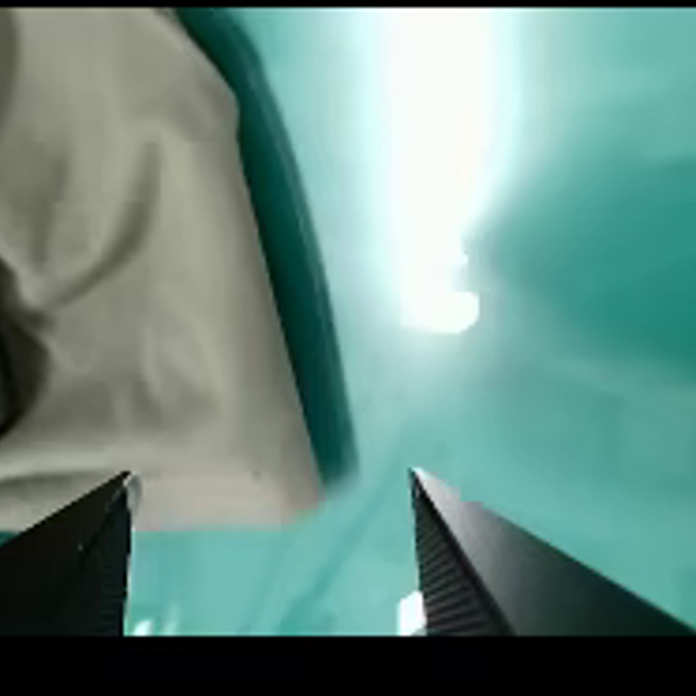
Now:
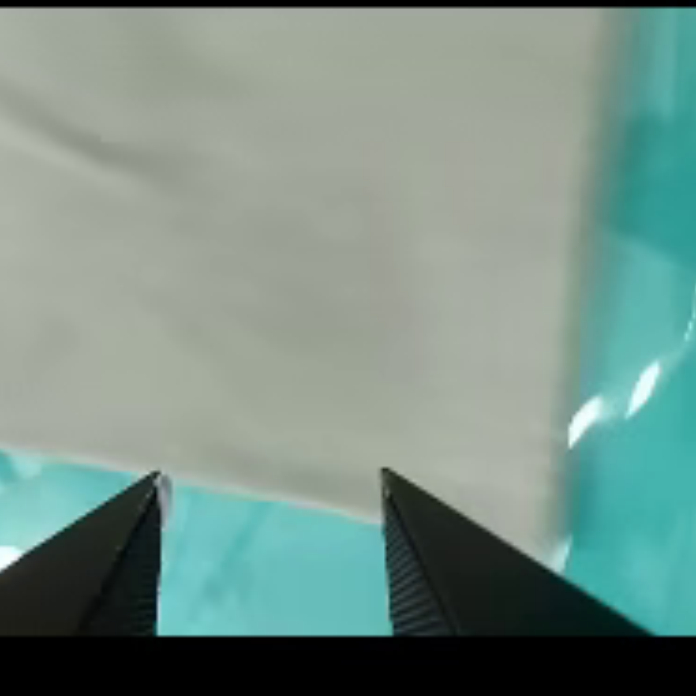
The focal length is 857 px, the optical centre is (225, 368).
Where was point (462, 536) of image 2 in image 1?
on the gripper
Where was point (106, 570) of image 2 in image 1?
on the gripper
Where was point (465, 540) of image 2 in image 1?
on the gripper
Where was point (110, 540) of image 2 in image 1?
on the gripper
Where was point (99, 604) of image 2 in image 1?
on the gripper
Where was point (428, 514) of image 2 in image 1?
on the gripper
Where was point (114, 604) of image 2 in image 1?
on the gripper
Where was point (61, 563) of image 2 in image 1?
on the gripper
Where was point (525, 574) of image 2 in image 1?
on the gripper
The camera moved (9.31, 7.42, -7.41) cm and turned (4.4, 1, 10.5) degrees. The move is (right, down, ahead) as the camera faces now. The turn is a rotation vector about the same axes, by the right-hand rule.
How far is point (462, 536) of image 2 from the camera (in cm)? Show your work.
In image 1: it moves with the camera, so can't triangulate
Depth ~ 13.6 cm
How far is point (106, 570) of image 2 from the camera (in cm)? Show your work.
In image 1: it moves with the camera, so can't triangulate
Depth ~ 12.4 cm
